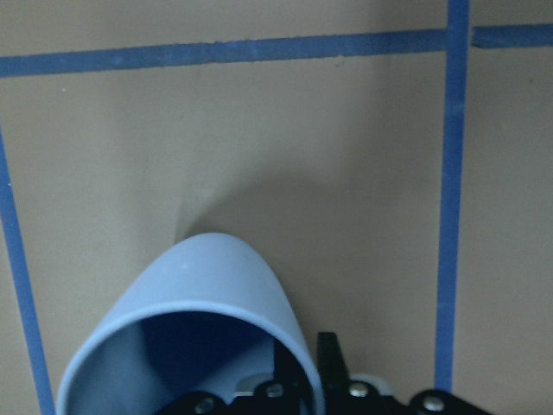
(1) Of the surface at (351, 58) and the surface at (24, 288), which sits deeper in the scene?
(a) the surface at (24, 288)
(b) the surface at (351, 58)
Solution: (a) the surface at (24, 288)
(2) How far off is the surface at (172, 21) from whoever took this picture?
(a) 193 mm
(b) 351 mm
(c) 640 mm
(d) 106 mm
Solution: (a) 193 mm
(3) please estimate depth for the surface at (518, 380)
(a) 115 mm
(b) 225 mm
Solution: (b) 225 mm
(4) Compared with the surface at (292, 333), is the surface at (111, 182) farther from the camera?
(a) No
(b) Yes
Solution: (b) Yes
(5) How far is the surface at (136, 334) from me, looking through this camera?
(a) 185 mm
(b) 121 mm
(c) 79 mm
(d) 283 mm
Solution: (a) 185 mm
